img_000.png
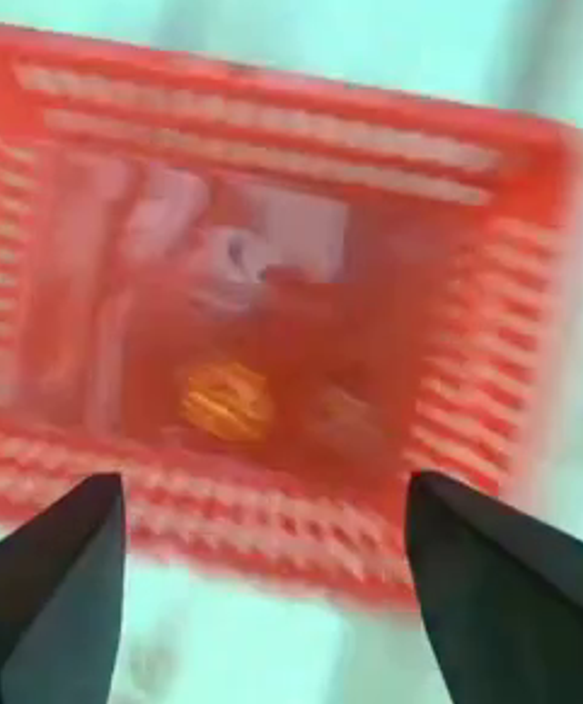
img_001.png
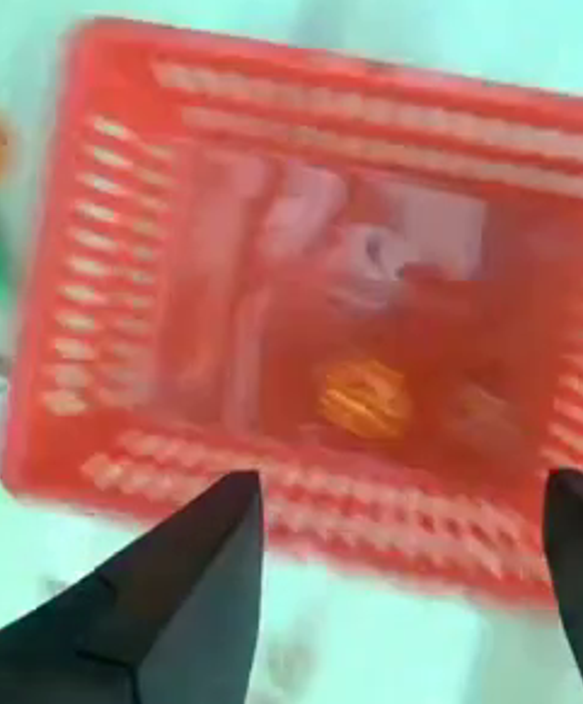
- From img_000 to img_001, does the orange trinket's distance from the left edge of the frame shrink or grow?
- grow
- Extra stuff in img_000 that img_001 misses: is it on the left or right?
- right
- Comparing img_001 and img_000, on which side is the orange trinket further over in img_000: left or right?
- left
